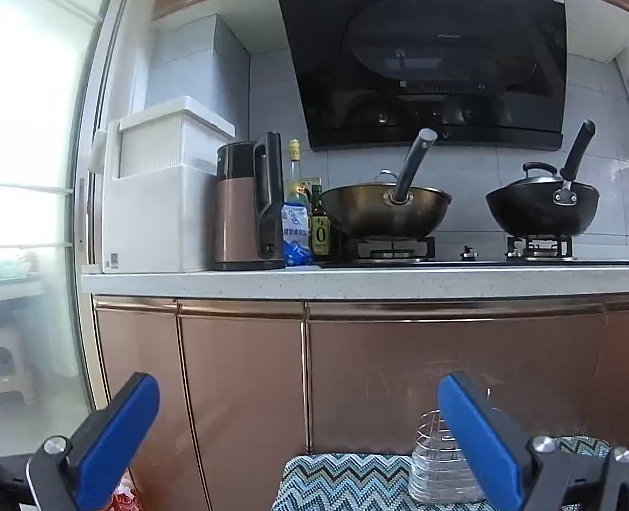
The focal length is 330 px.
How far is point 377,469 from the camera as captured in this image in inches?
18.92

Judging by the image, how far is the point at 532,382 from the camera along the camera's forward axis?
0.472 metres

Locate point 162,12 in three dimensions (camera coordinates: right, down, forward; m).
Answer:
(-0.490, -0.828, 0.808)

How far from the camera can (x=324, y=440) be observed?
1.828ft

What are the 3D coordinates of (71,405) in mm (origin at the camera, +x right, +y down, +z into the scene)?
(-782, 472, 782)

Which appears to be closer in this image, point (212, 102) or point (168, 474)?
point (168, 474)

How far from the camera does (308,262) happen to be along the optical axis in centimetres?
84.3

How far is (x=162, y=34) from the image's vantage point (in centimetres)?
91.0

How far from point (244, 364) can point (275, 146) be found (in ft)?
1.345

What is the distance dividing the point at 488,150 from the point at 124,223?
3.685 ft

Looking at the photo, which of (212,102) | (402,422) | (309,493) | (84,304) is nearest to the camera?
(309,493)

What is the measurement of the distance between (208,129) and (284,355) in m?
0.530

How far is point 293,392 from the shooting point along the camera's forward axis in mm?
566

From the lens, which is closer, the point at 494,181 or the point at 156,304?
the point at 156,304

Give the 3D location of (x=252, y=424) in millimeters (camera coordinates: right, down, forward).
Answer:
(-121, 330, 587)

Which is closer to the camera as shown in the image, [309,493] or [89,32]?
[309,493]

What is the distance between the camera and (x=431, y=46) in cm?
72.4

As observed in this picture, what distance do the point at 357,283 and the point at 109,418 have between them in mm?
471

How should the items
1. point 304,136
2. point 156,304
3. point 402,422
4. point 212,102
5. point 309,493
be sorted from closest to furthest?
point 309,493 → point 402,422 → point 156,304 → point 212,102 → point 304,136

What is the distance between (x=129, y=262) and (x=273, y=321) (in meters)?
0.352

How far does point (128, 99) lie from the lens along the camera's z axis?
2.849ft

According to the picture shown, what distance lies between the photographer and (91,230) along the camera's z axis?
828mm

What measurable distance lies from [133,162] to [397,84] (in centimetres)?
76.3
